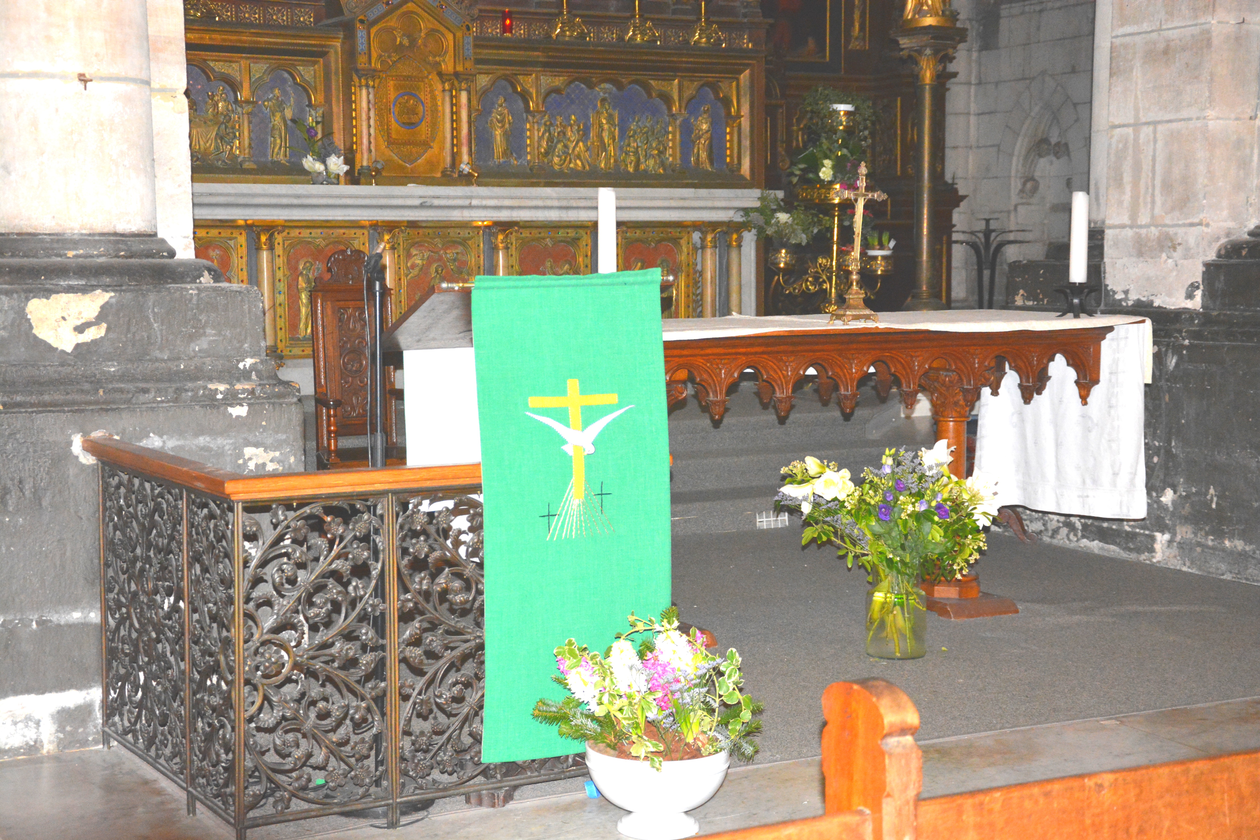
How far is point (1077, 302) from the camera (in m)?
7.221
